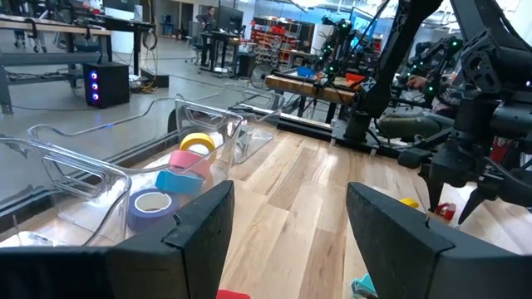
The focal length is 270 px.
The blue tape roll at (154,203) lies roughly 274mm from the fingertips.
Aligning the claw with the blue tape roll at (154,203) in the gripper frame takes 152mm left and 119mm down.
